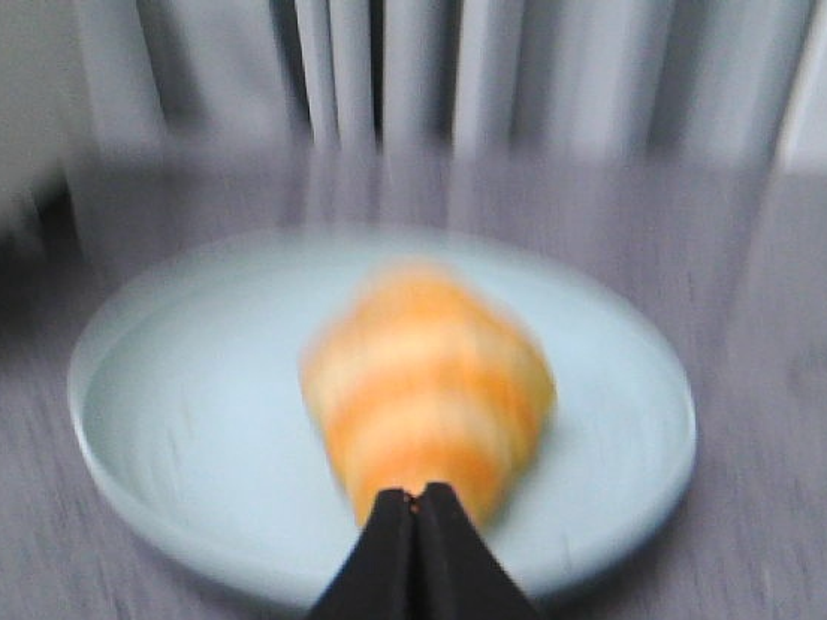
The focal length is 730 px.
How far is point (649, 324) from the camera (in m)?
0.347
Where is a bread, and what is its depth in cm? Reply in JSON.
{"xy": [426, 387], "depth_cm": 21.3}
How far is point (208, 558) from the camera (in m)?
0.173
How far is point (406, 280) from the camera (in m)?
0.254
